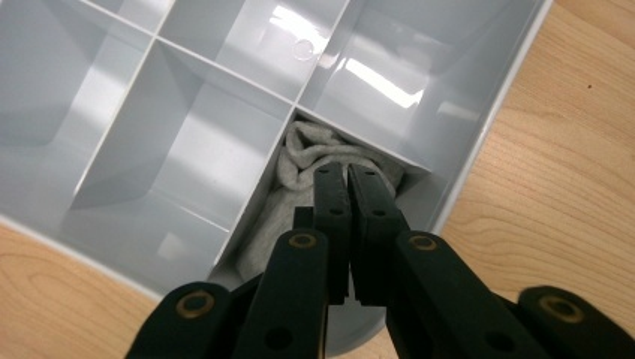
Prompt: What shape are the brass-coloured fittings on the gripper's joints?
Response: They are round, like small rings.

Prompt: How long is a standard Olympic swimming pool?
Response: A standard Olympic swimming pool is 50 metres long.

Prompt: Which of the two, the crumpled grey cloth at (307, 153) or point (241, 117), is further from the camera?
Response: Point (241, 117)

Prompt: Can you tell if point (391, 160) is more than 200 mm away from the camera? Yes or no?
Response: No

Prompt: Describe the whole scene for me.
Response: A pale grey plastic tray with several divided compartments sits on a light wood-grain surface. A crumpled grey cloth lies in one compartment, and the other compartments in view look empty. The black fingers of a gripper reach in from the bottom of the view, over the cloth.

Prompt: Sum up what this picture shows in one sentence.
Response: A black gripper is positioned over a crumpled grey cloth in a compartment of a pale grey divided tray.

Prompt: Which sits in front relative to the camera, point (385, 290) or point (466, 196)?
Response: Point (385, 290)

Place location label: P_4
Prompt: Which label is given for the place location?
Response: The place location is labelled P_4.

